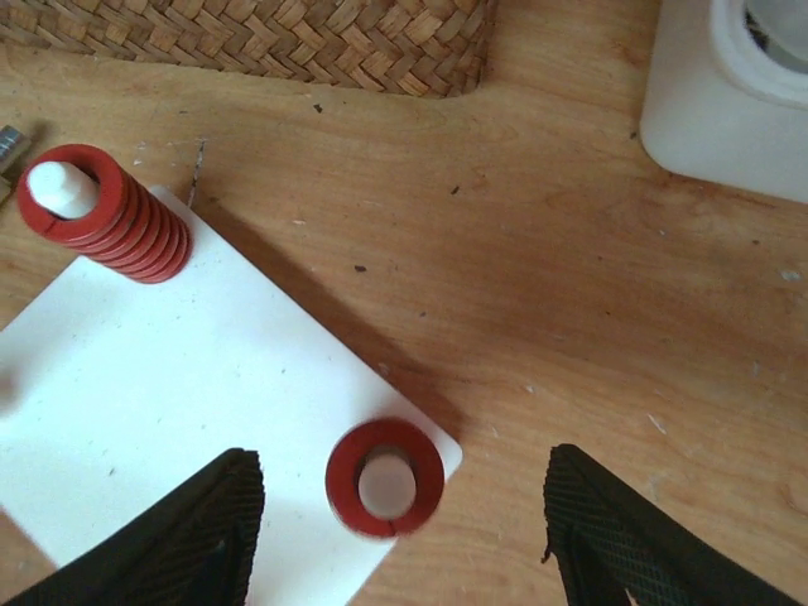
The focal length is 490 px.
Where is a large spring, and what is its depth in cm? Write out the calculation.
Pixel: (385, 480)
Edge pixels: (385, 418), (385, 537)
Size in the image = 537 - 418 = 119 px
Real size ≈ 2.9 cm
Depth = focal length × real size / size in the image = 490 × 2.9 / 119 = 11.9 cm
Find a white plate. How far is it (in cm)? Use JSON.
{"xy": [188, 404], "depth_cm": 17.6}
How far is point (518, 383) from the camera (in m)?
0.193
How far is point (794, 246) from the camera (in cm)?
20.5
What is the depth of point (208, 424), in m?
0.175
